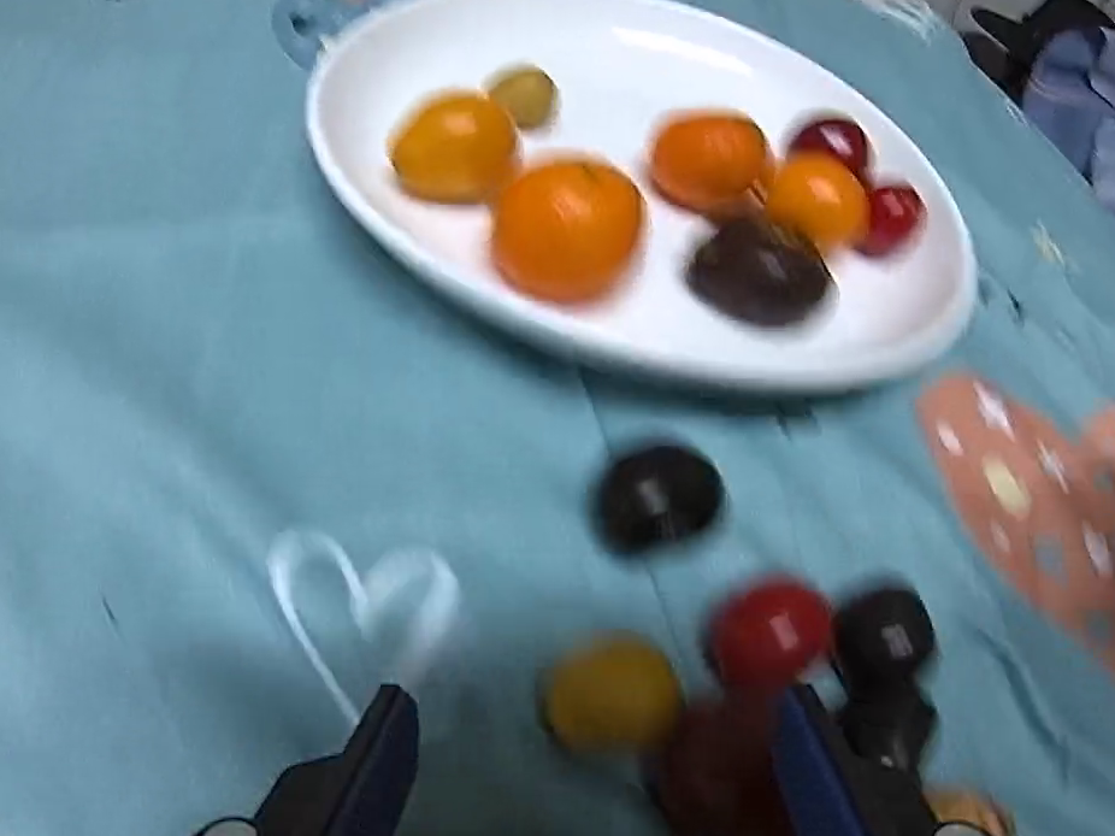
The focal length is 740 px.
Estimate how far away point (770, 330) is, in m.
0.227
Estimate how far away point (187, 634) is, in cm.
14.7
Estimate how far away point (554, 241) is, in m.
0.192
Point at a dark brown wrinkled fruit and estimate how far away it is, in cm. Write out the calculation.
Pixel: (756, 272)
Endpoints: (702, 245), (819, 303)
Apparent span = √((819 - 702)² + (303 - 245)²) = 131 px
Actual span ≈ 4.1 cm
Distance from the camera = focal length · actual span / apparent span = 740 · 4.1 / 131 = 23.2 cm
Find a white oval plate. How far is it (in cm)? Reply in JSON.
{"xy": [629, 60], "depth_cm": 29.9}
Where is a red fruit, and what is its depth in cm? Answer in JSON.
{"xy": [896, 212], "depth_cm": 24.8}
